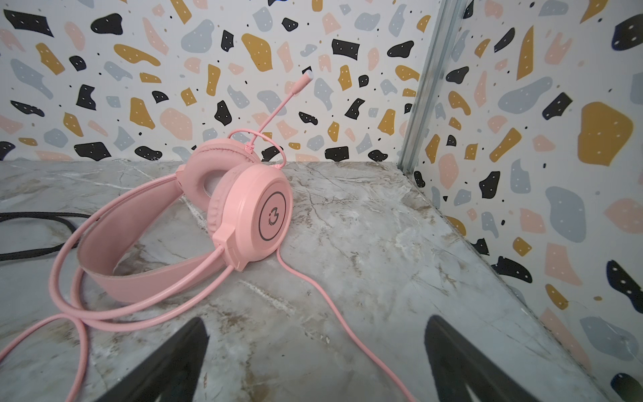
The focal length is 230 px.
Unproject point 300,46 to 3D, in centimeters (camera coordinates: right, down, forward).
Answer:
(-2.9, -26.0, 40.9)

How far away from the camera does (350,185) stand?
1.364 ft

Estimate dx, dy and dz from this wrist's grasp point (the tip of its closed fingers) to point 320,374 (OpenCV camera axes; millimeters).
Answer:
(4, 80, 84)

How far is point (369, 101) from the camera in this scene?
0.474m

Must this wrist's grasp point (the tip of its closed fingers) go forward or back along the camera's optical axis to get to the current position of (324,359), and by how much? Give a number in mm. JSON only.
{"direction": "forward", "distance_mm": 93}

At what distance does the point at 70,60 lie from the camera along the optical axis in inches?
14.77

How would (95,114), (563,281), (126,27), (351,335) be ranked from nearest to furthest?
(351,335) < (563,281) < (126,27) < (95,114)

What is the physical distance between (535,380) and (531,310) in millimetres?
139

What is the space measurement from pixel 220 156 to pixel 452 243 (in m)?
0.325

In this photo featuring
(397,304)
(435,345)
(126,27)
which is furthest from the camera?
(126,27)

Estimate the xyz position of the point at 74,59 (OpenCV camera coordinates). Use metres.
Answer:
(-0.403, -0.218, 0.375)

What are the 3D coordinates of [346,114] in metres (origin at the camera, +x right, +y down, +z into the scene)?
(0.064, -0.169, 0.482)

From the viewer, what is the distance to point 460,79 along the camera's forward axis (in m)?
0.404

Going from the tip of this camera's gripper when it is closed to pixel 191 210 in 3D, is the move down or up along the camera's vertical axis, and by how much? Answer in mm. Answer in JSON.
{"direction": "up", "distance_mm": 35}

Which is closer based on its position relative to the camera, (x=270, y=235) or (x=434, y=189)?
(x=270, y=235)

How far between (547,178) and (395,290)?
23.2cm

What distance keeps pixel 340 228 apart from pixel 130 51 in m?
0.446

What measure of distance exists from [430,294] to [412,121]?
0.373 metres

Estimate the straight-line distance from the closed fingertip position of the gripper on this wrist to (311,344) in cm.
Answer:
12.2

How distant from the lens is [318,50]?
41.6 cm

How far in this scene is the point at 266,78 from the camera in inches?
16.87

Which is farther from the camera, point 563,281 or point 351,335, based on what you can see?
point 563,281

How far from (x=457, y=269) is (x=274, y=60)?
1.409ft

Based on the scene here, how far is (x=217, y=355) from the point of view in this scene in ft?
0.603

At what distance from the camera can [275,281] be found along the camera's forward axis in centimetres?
24.1

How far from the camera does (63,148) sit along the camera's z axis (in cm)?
44.0

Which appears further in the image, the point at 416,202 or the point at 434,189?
the point at 434,189
